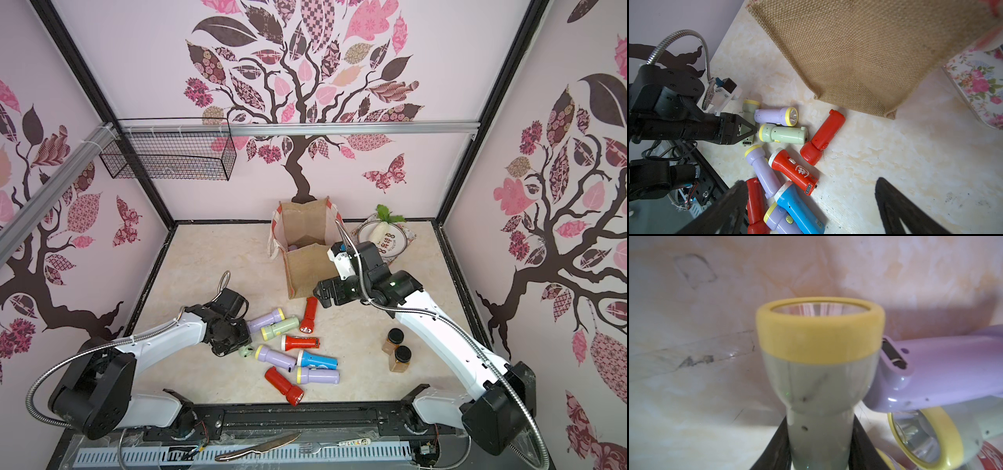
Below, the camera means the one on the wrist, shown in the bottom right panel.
| the surface at (x=833, y=288)/the surface at (x=778, y=407) farther from lens | surface at (x=778, y=407) |
| depth of the surface at (x=896, y=396) (m) | 0.060 |
| camera depth of the surface at (x=955, y=300) (m) | 0.086 |
| measured depth of the surface at (x=730, y=415) (m) | 0.083 |
| depth reading for the surface at (x=940, y=429) (m) | 0.071 |
| the surface at (x=896, y=396) / the surface at (x=833, y=288) distance (m) | 0.058 |
